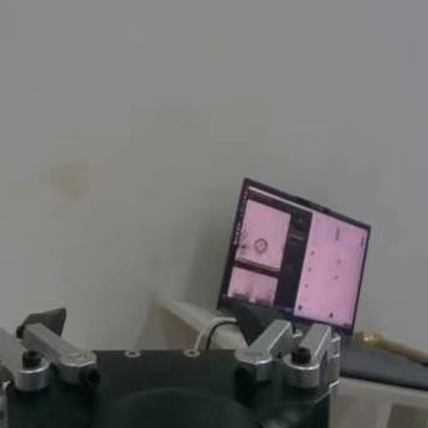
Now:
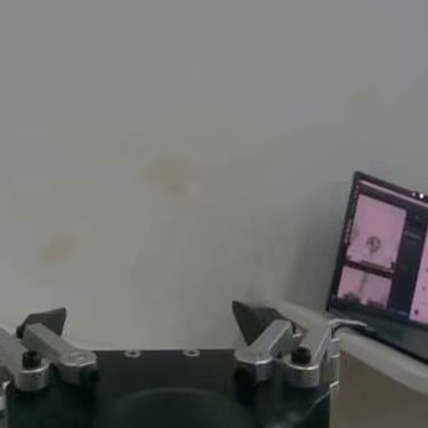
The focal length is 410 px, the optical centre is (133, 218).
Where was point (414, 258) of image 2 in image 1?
[298, 258]
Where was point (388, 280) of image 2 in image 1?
[275, 279]
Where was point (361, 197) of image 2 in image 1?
[250, 202]
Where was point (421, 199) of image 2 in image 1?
[303, 203]
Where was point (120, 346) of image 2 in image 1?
hidden
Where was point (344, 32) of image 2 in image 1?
[236, 48]
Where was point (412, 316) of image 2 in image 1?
[296, 312]
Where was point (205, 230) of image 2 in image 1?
[104, 234]
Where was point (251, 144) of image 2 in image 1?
[149, 151]
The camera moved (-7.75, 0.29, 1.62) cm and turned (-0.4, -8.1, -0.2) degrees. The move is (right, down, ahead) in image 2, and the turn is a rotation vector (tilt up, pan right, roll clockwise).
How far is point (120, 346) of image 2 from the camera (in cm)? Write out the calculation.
Same point in image 1: hidden, so can't triangulate
Depth by eye ≈ 74.5 cm
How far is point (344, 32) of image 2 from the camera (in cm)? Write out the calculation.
Same point in image 1: (236, 48)
Lens distortion: small
With the camera's turn undone = (236, 48) rotated by (0.4, 8.1, 0.2) degrees = (301, 37)
Disparity in x = 301 − 344 = -43 px
Pixels from centre = 301 − 133 = 168 px
Depth = (focal length × move right − pixels from centre × move ahead) ÷ disparity = (410 × (-7.75) − 168 × 1.62) ÷ (-43) = (-3177.5 − 272.16) ÷ (-43) = -3449.66 ÷ (-43) = 80.2 cm
